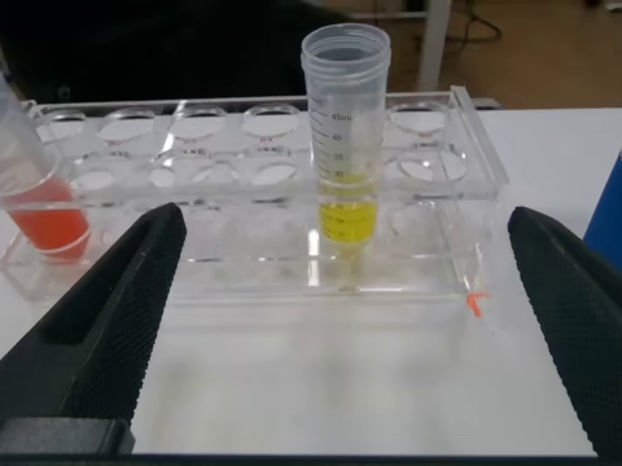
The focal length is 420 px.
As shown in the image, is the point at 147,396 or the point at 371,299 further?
the point at 371,299

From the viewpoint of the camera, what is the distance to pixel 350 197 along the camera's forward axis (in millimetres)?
167

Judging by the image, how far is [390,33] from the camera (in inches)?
85.44

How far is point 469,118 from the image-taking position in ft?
0.639

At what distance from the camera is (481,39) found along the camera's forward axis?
2.059m

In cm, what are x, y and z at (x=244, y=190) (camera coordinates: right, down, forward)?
(-2.6, -1.7, 16.8)

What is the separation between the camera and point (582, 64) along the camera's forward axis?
6.044ft

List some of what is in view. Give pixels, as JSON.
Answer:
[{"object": "clear rack", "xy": [228, 264]}]

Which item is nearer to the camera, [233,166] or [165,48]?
[233,166]

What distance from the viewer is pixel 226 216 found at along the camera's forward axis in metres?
0.247

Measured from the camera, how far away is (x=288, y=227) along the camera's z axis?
0.239 m

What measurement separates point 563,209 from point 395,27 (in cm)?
226.0

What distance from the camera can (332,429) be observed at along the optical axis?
173 millimetres

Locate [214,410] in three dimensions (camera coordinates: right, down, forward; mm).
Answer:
(-42, 77, 181)

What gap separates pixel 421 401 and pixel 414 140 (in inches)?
4.63

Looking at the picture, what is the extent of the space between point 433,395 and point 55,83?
2.563ft

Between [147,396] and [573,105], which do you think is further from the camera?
[573,105]

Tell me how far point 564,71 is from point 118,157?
2103 mm
